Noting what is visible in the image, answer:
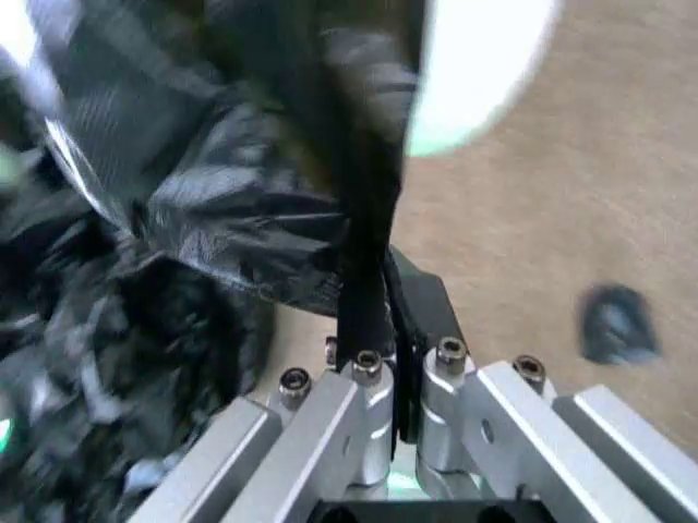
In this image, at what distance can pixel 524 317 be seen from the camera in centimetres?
40.1

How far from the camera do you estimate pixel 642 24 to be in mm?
355

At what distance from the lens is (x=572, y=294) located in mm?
375

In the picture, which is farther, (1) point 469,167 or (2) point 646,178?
(1) point 469,167

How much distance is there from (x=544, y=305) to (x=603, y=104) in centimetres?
17.3

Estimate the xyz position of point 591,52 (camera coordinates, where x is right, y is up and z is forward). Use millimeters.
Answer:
(270, 173, 380)

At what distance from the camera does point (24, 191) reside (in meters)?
0.612

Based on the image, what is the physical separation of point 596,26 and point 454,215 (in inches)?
8.38

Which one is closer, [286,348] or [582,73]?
[582,73]

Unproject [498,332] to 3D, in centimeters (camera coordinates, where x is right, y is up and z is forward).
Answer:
(18.2, -6.2, 41.4)

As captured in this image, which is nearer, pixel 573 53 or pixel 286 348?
pixel 573 53

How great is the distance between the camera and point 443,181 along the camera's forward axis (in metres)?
0.470

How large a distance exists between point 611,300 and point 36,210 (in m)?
0.874

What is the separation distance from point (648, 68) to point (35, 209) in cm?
90.7

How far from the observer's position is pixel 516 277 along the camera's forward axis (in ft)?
1.343

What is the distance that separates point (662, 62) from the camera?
0.345 meters

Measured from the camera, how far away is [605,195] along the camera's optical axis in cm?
36.5
